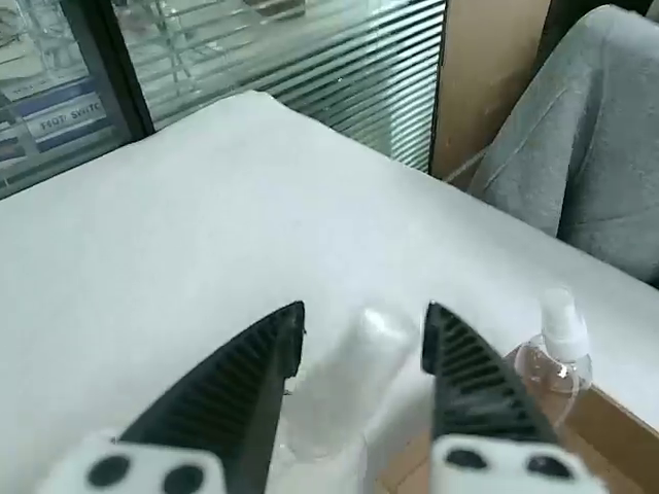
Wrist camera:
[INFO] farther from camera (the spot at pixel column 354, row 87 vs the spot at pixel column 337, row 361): The spot at pixel column 354, row 87.
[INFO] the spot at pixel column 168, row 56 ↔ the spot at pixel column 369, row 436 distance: 540 mm.
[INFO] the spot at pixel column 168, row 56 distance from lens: 617 mm.
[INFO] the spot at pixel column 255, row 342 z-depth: 112 mm.
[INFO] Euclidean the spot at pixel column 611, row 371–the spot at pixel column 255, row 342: 358 mm.
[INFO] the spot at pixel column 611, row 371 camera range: 370 mm.
